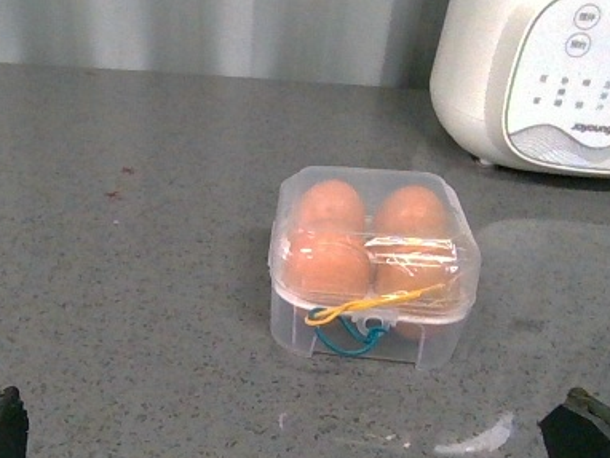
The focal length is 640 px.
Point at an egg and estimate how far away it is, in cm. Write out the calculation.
Location: (334, 203)
Endpoints: (299, 201), (364, 207)
Span in the image = √((364 − 299)² + (207 − 201)²) = 65 px
Real span ≈ 3.5 cm
Distance from the camera = focal length × real span / span in the image = 640 × 3.5 / 65 = 34.5 cm
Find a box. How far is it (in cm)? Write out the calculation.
Location: (374, 251)
Endpoints: (269, 253), (478, 276)
Span in the image = √((478 − 269)² + (276 − 253)²) = 210 px
Real span ≈ 10.2 cm
Distance from the camera = focal length × real span / span in the image = 640 × 10.2 / 210 = 31.1 cm
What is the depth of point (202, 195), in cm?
47.9
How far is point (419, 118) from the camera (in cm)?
66.6
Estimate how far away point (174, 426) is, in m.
0.281
